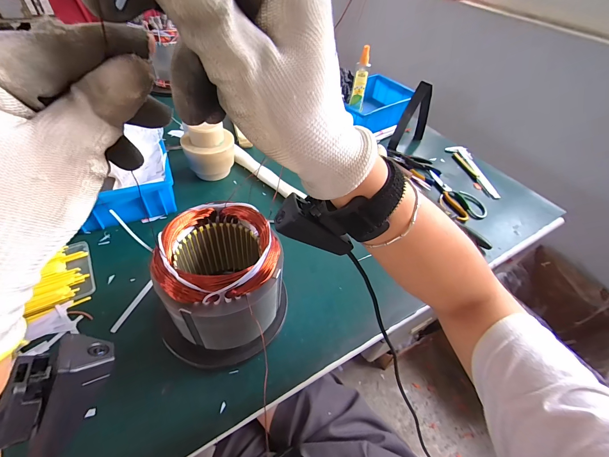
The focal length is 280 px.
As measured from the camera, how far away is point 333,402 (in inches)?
19.15

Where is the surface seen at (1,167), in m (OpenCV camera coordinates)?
(-0.107, -0.021, 0.100)

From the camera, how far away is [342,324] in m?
0.468

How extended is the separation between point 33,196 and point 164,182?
0.466 meters

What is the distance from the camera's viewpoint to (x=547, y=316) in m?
1.205

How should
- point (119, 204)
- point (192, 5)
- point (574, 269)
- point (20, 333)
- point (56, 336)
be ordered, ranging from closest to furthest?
1. point (192, 5)
2. point (20, 333)
3. point (56, 336)
4. point (119, 204)
5. point (574, 269)

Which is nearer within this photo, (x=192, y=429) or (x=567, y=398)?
(x=567, y=398)

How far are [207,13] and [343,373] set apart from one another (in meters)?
1.249

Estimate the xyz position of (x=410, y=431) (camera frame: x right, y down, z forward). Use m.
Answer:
(0.381, 0.728, 1.020)

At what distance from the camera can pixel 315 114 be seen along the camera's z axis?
0.132 meters

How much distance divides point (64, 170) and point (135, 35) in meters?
0.071

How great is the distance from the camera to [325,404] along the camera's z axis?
482mm

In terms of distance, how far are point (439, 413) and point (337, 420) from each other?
86.1 cm

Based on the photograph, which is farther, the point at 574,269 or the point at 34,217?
the point at 574,269

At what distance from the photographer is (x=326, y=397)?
489mm

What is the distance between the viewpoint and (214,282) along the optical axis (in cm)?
31.1

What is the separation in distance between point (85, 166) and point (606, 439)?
0.326 m

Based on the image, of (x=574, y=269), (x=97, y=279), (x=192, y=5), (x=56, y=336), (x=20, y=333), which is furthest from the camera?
(x=574, y=269)

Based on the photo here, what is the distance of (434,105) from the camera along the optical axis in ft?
5.254

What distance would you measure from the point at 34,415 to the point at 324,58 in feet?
0.771

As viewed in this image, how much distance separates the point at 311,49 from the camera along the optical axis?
115 millimetres

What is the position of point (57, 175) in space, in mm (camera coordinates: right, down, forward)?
(-97, -21, 112)

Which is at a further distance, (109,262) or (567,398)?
(109,262)
